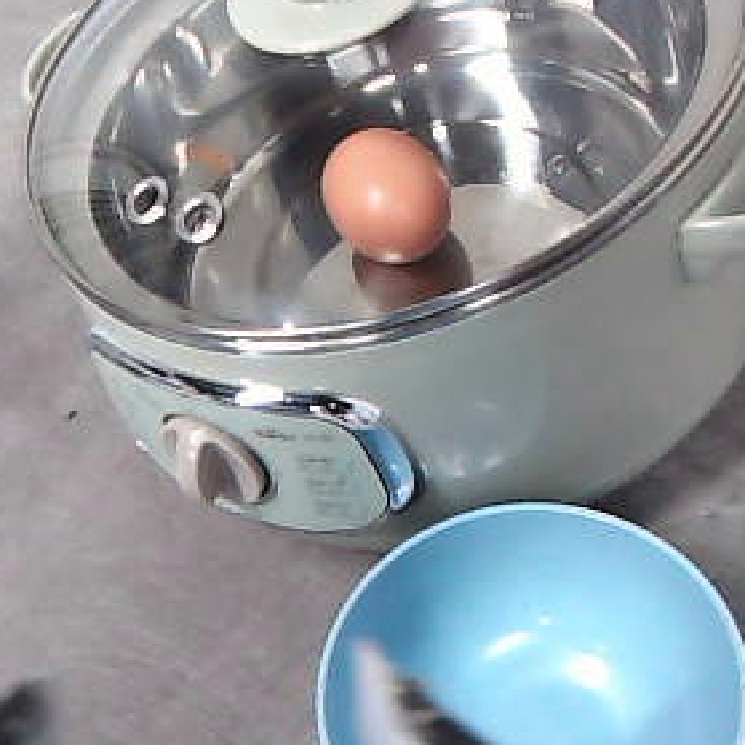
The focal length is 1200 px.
Operator: Would the horizontal pixel coordinate of the centre be larger than that of the bowl at pixel <551, 623>?
Robot: no
Operator: Imagine a barrier running down the left edge of the frame. Which would be nearer to it sideways, the brown egg at pixel <385, 180> or the lid at pixel <538, 6>?
Robot: the brown egg
Operator: After rotating the frame by 180°, which direction from the brown egg at pixel <385, 180>, left or right, would you look to find the lid at pixel <538, 6>?
Robot: left
Operator: Which has less clearance from the photo's top edge, the lid at pixel <538, 6> or the brown egg at pixel <385, 180>?
Robot: the lid
